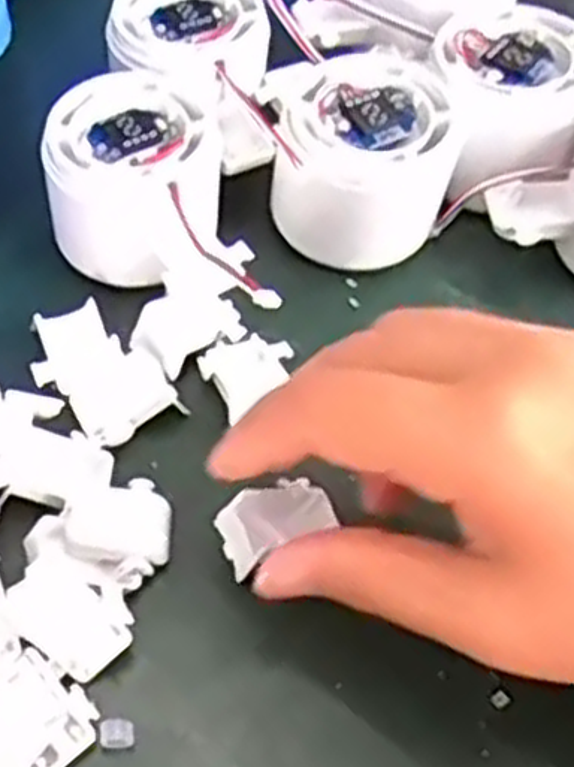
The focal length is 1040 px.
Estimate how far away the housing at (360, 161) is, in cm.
35.7
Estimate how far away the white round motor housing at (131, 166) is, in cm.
35.3
